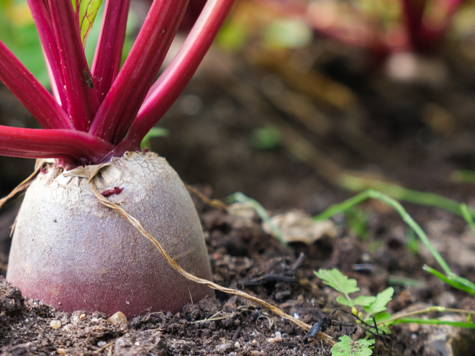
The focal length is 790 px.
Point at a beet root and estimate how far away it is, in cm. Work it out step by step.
Pixel: (107, 242)
Edge pixels: (14, 240), (203, 239)
Size in the image = √((203 − 14)² + (240 − 239)²) = 189 px
Real size ≈ 6.8 cm
Depth = focal length × real size ÷ size in the image = 790 × 6.8 ÷ 189 = 28.4 cm
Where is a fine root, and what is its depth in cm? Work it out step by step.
Pixel: (190, 275)
Edge pixels: (87, 178), (332, 342)
Size in the image = √((332 − 87)² + (342 − 178)²) = 295 px
Real size ≈ 10.5 cm
Depth = focal length × real size ÷ size in the image = 790 × 10.5 ÷ 295 = 28.1 cm
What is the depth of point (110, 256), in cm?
27.9
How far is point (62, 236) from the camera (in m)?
0.282
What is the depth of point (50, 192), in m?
0.289
